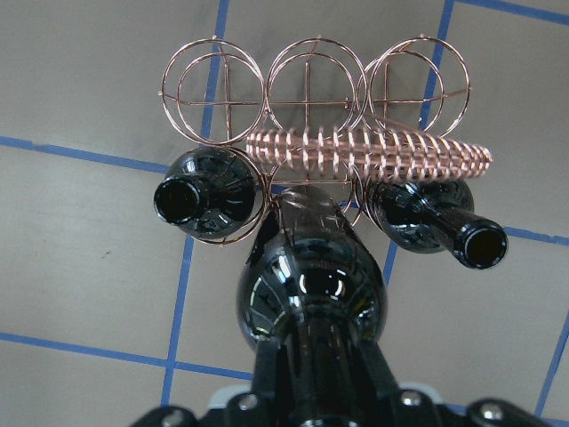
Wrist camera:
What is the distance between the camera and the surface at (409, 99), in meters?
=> 0.456 meters
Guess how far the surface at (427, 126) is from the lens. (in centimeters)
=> 45.9 centimeters
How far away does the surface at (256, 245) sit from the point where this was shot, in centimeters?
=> 21.6 centimeters
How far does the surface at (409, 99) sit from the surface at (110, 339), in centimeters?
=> 45.3 centimeters
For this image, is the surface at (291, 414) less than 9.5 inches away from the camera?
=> yes
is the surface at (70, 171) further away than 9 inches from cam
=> yes
